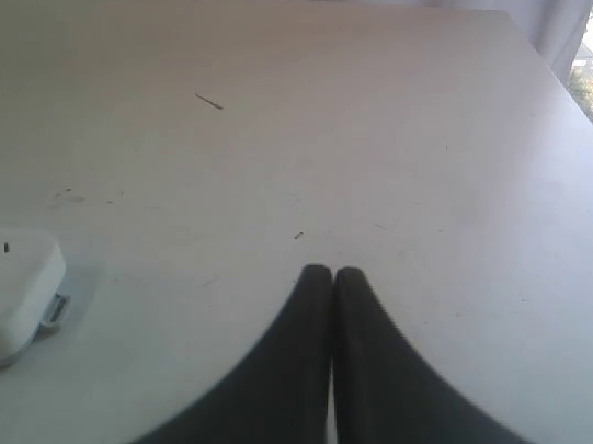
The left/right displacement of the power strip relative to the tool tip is 15.9 centimetres to the left.
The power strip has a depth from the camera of 28.5 centimetres.
